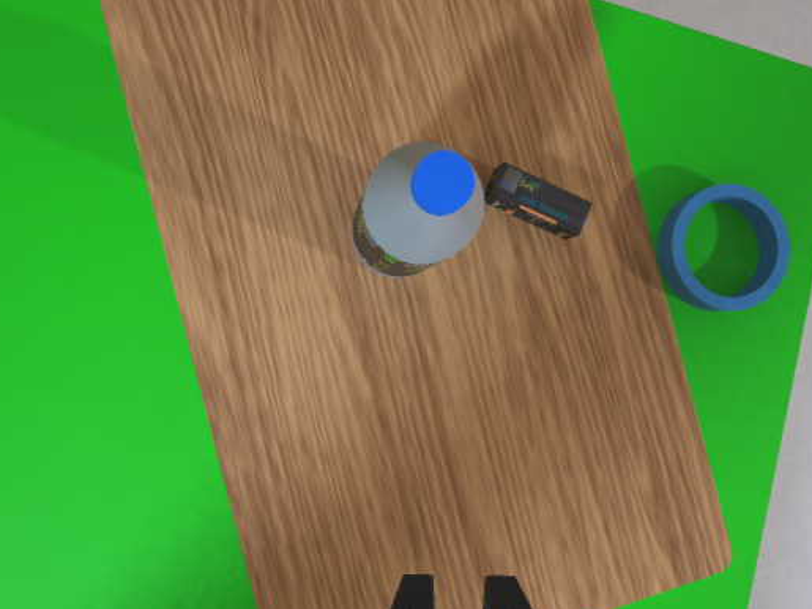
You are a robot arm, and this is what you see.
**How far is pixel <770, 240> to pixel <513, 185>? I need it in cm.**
approx. 21.1 centimeters

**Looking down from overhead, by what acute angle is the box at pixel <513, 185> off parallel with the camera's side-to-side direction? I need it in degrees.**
approx. 23°

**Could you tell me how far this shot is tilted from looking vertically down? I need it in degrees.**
approx. 8°

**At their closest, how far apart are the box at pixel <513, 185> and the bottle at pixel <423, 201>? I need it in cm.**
approx. 3.3 centimeters

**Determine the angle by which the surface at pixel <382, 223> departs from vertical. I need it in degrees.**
approx. 28°

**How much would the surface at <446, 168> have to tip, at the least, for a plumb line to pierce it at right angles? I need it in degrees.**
approx. 0°

